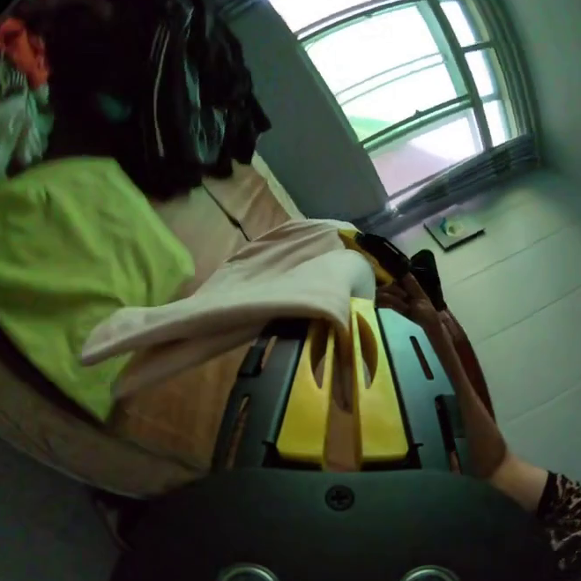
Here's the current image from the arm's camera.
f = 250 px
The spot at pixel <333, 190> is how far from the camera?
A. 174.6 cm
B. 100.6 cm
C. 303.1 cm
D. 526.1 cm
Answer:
C. 303.1 cm
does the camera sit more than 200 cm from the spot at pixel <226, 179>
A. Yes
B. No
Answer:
B. No
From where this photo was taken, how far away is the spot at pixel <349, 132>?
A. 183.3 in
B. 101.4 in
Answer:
B. 101.4 in
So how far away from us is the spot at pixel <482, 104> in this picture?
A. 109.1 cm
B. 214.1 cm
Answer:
B. 214.1 cm
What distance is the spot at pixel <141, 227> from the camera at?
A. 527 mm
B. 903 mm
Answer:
A. 527 mm
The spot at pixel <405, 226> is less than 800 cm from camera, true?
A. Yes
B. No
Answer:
A. Yes
